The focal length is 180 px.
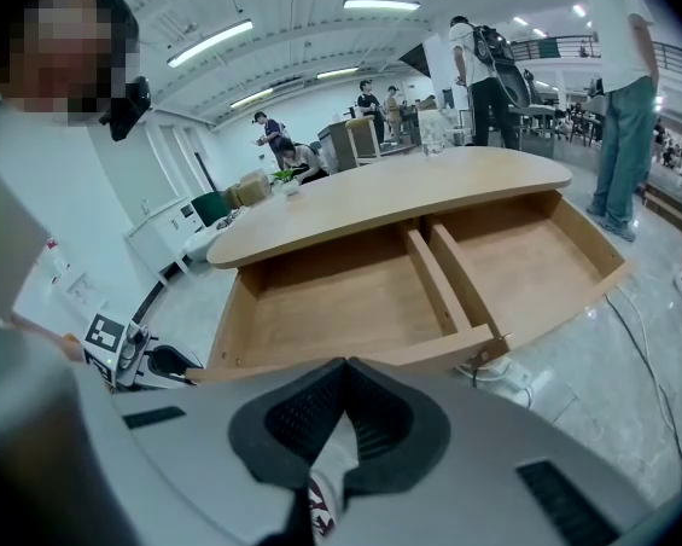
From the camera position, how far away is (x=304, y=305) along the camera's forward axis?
1.057 feet

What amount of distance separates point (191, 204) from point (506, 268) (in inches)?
131.04

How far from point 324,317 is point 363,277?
9.8cm

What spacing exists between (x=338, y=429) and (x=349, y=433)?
0.107ft

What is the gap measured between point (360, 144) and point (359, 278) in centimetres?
142.0

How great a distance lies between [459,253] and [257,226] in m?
0.42

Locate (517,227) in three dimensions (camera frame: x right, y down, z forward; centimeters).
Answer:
(38.2, -9.6, 29.2)

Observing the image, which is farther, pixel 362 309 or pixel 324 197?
pixel 324 197

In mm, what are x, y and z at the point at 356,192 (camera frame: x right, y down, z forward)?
(34, -177, 380)

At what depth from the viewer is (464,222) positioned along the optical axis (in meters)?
0.35

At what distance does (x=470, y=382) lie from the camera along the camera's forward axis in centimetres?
39.6

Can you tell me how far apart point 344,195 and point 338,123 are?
169.0 cm

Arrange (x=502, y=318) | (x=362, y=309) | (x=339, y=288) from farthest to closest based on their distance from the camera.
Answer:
(x=339, y=288)
(x=362, y=309)
(x=502, y=318)

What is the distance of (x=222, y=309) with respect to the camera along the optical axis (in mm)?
1029

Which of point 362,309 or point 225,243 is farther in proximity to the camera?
point 225,243

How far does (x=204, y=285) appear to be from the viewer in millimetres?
1384

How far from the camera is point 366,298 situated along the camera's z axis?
29.1cm

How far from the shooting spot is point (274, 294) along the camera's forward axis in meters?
0.36

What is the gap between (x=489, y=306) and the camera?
0.17 meters

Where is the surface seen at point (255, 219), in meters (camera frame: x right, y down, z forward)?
(-0.244, -0.151, 0.481)

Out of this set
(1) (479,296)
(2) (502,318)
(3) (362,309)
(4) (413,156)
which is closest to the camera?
(2) (502,318)

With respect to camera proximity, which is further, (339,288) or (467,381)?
(467,381)

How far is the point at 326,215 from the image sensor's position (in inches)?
12.57
